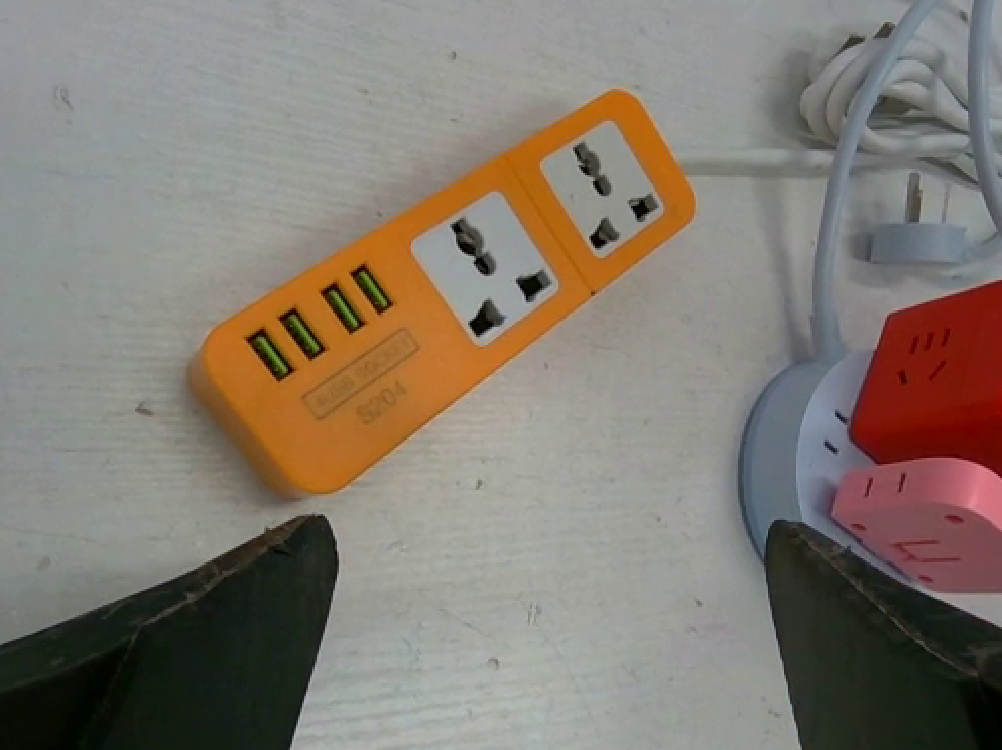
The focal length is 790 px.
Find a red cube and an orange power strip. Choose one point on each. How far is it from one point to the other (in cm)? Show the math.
Red cube: pixel (990, 376), depth ≈ 24.9 cm
Orange power strip: pixel (355, 351), depth ≈ 20.0 cm
Gap in the image plane ≈ 18.7 cm
Depth gap = 24.9 - 20.0 = 4.9 cm
Distance = sqrt(gap in the image plane^2 + depth gap^2) = sqrt(18.7^2 + 4.9^2) = 19.3 cm
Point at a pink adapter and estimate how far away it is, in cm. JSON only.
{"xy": [942, 521], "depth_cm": 24.7}
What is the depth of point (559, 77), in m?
0.275
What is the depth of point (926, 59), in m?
0.307
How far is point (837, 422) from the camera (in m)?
0.289
